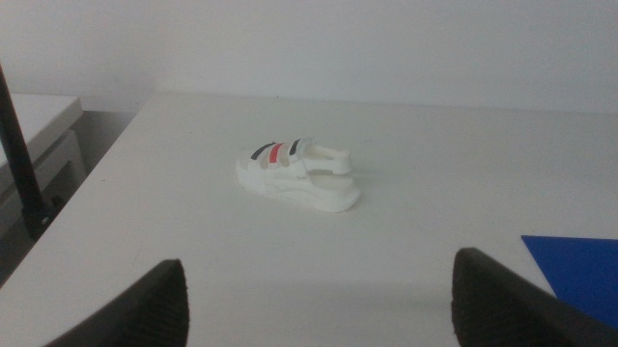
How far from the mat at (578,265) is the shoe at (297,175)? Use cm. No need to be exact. 24
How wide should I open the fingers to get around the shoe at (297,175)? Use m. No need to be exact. 0.06
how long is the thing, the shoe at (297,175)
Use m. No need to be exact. 0.11
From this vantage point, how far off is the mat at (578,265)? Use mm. 351
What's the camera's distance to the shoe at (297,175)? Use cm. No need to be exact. 40
